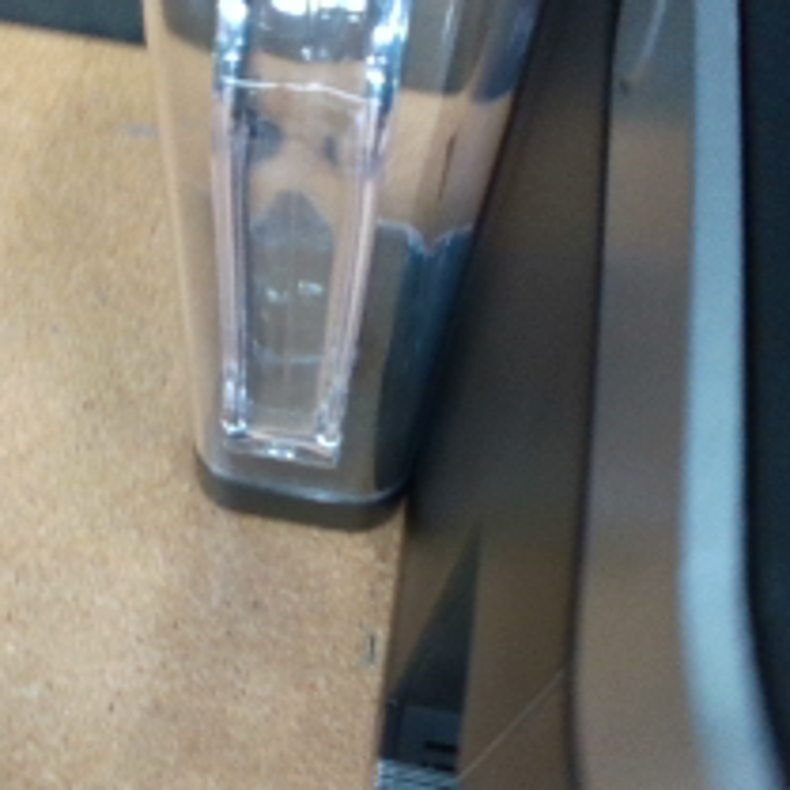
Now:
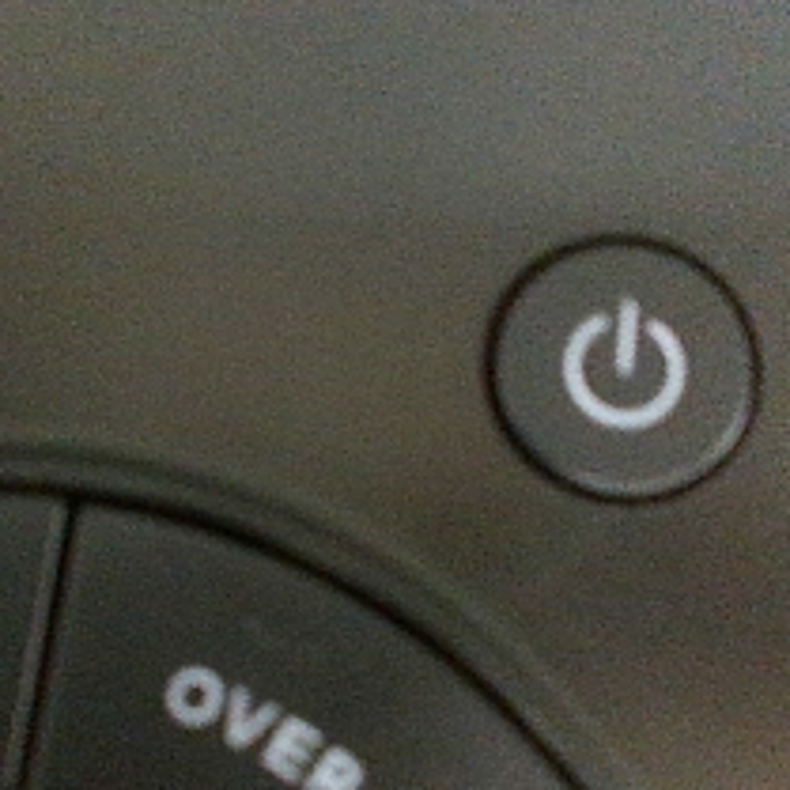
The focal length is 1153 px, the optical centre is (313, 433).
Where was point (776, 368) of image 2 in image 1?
out of view
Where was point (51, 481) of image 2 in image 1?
out of view
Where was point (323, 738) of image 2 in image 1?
out of view
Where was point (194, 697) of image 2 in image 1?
out of view
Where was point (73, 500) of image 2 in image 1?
out of view
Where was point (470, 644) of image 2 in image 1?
out of view
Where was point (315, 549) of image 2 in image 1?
out of view
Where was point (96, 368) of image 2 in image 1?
out of view
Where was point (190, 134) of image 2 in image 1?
out of view
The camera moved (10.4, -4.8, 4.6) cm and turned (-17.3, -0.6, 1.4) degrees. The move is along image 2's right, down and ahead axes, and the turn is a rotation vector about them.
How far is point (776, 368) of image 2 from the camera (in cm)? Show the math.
Match in image 1: out of view, so can't triangulate
Depth by eye ≈ 5.3 cm
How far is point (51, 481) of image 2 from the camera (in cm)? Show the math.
Match in image 1: out of view, so can't triangulate
Depth by eye ≈ 5.0 cm
